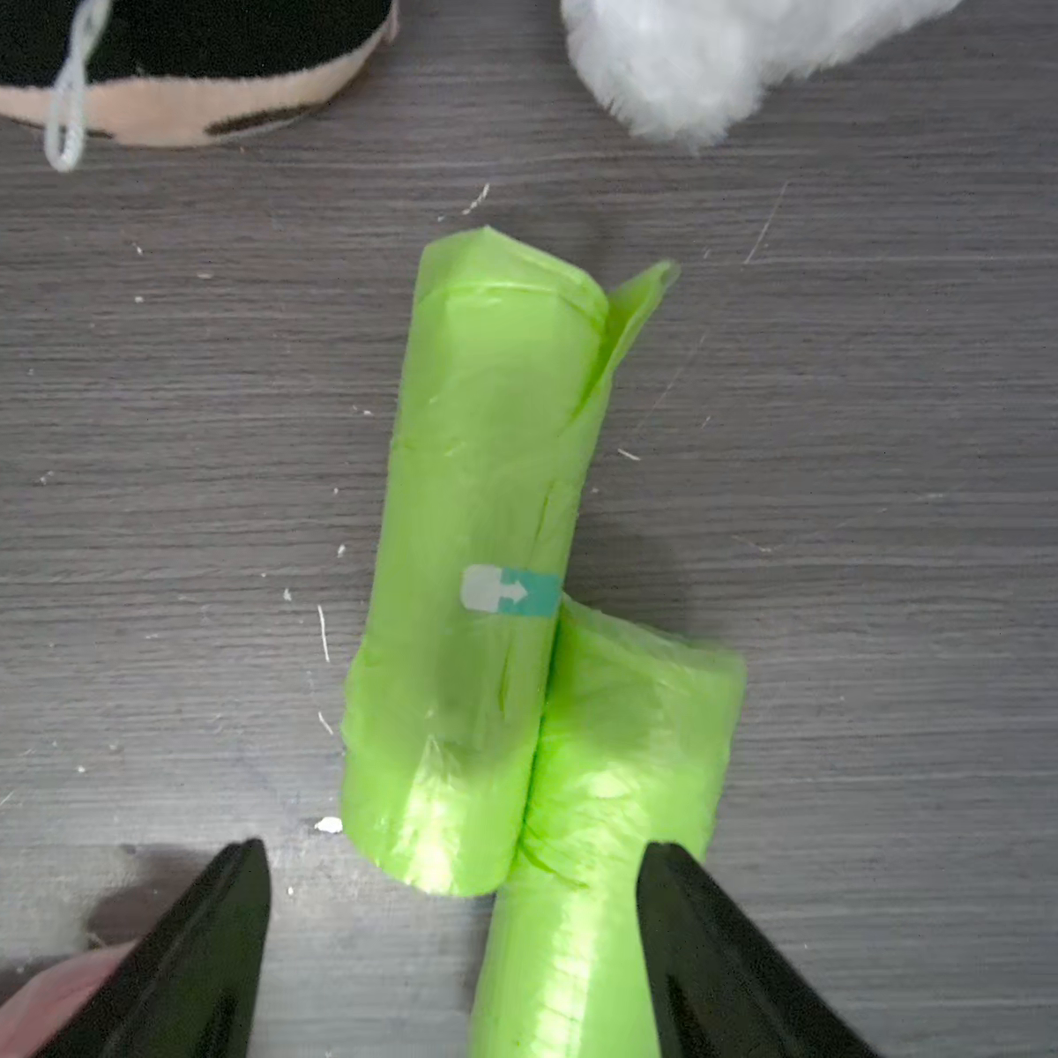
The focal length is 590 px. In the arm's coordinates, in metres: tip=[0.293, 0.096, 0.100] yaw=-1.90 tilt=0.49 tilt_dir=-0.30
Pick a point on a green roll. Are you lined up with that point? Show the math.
Green roll: pixel (521, 336)
Going straight down, the gripper lands at: (469, 774)
Offset right in the picture ≈ 0.011 m
Offset up in the picture ≈ 0.094 m
Picture right, in the arm's axes = (cos(yaw), sin(yaw)) = (cos(-1.90), sin(-1.90)) = (-0.323, -0.946)
Picture up, in the arm's axes = (-sin(yaw), cos(yaw)) = (0.946, -0.323)
Move = offset right × picture right + offset up × picture up = 0.011 × (-0.323, -0.946) + 0.094 × (0.946, -0.323) = (0.085, -0.041) m
Goal = tip + move = (0.293, 0.096) + (0.085, -0.041) = (0.378, 0.055) m
Length of the move = √(0.085² + (-0.041)²) = 0.094 m
Lined up (within 0.02 m)? 0.094 ≥ 0.02, so no
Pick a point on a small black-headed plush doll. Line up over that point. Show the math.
Small black-headed plush doll: pixel (138, 71)
Going straight down, the gripper lands at: (469, 774)
Offset right in the picture ≈ -0.067 m
Offset up in the picture ≈ 0.139 m
Picture right, in the arm's axes = (cos(yaw), sin(yaw)) = (cos(-1.90), sin(-1.90)) = (-0.323, -0.946)
Picture up, in the arm's axes = (-sin(yaw), cos(yaw)) = (0.946, -0.323)
Move = offset right × picture right + offset up × picture up = -0.067 × (-0.323, -0.946) + 0.139 × (0.946, -0.323) = (0.153, 0.018) m
Goal = tip + move = (0.293, 0.096) + (0.153, 0.018) = (0.446, 0.114) m
Length of the move = √(0.153² + 0.018²) = 0.154 m
Lined up already (within 0.02 m)? 0.154 ≥ 0.02, so no
